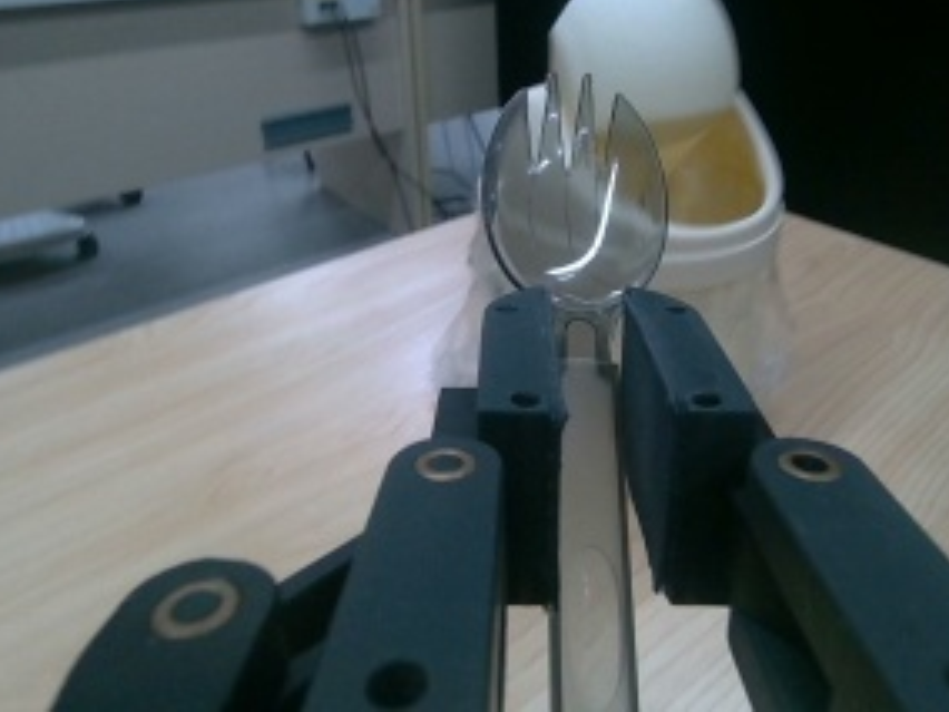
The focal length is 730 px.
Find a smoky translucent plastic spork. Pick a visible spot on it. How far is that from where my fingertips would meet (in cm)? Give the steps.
Where the fingertips would meet: at (577, 352), depth: about 11.2 cm
Smoky translucent plastic spork: at (573, 202), depth: about 13.9 cm
Forward = object depth - fingertip depth = 13.9 - 11.2 = 2.7 cm
Right of the fingertips: about 0.2 cm
Down from the fingertips: about -2.7 cm
Distance = sqrt(forward^2 + right^2 + down^2) = sqrt(2.7^2 + 0.2^2 + (-2.7)^2) = 3.8 cm
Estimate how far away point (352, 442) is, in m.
0.38
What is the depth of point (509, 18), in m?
1.52
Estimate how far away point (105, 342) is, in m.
0.46
